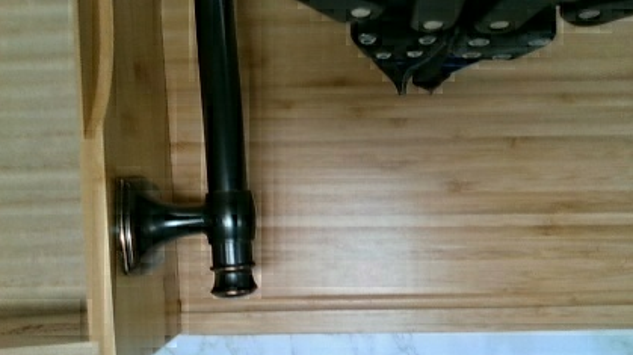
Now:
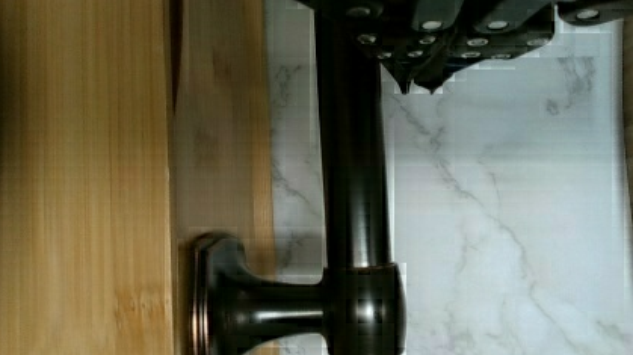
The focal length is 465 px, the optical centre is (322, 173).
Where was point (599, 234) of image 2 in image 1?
hidden
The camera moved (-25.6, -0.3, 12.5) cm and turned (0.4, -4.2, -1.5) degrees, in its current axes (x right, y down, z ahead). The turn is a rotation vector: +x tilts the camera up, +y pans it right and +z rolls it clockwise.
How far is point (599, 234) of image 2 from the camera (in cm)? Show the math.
Match in image 1: hidden, so can't triangulate
Estimated depth ≈ 27.5 cm
